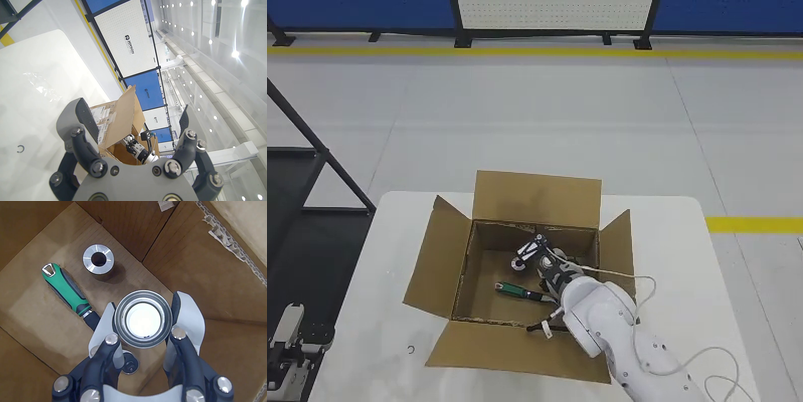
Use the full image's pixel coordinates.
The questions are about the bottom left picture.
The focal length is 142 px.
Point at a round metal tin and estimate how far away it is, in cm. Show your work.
Location: (142, 319)
Edges: (114, 319), (172, 319)
Span in pixels = 172 - 114 = 58 px
True span ~ 3.8 cm
Depth = focal length * true span / span in pixels = 142 * 3.8 / 58 = 9.3 cm
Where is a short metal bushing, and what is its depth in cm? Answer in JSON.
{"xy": [98, 259], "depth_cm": 18.9}
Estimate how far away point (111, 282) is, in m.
0.226
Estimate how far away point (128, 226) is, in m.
0.172
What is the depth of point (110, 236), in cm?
22.7
